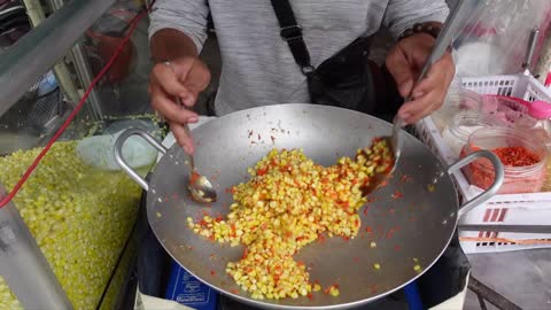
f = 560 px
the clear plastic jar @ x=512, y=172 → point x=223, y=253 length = 42.7 cm.
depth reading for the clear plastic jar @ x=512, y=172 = 80.2 cm.
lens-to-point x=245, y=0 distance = 98.6 cm.
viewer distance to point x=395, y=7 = 100.0 cm.
